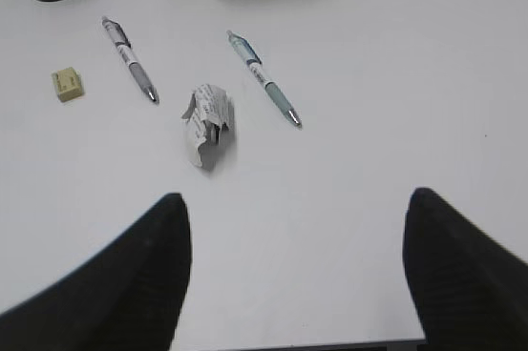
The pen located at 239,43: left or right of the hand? left
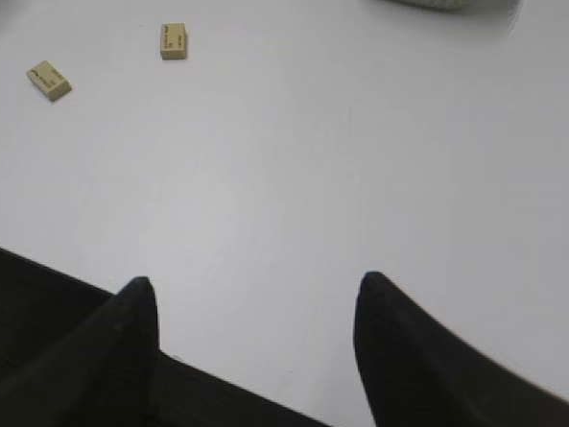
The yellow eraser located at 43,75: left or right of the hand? left
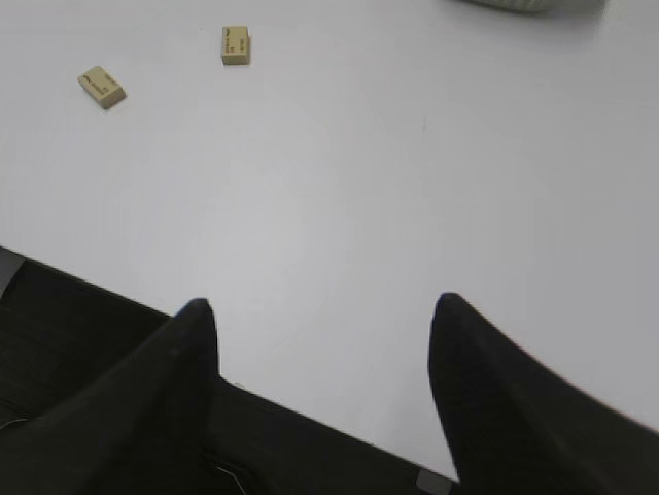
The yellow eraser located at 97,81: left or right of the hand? left
